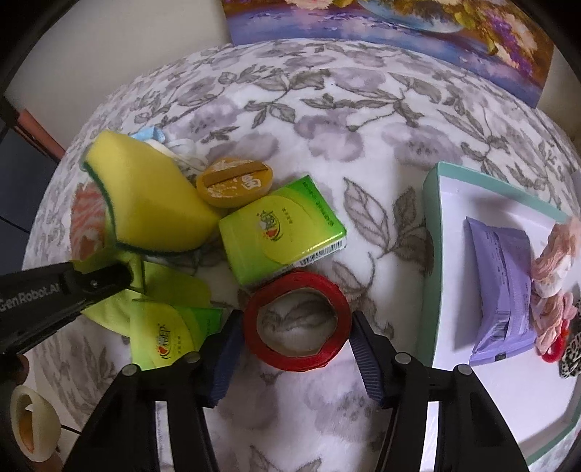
Looking at this photo, is the point at (215, 396) or the green tissue pack near (283, 232) farther from where the picture was taken?
=> The green tissue pack near (283, 232)
Along the viewing direction, how far away is the spot near (234, 181)? In centimeters, please.
=> About 13.2 centimetres
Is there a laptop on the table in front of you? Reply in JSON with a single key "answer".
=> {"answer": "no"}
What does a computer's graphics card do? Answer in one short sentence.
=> It processes and produces the images shown on a display.
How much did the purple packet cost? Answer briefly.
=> Can't tell from the photo
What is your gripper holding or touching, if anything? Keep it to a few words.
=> A red ring
